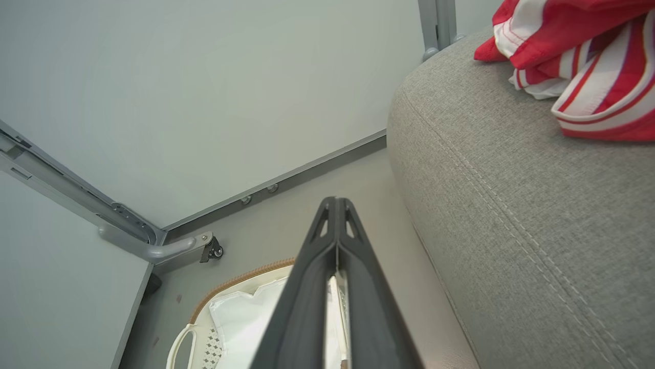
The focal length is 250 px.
the surface at 221,210 to the surface at 309,54 dist (centimetres): 61
the surface at 248,282 range from camera (centimetres): 47
the surface at 299,93 depth (centimetres): 60
the surface at 299,93 → the surface at 153,201 length (centimetres): 55
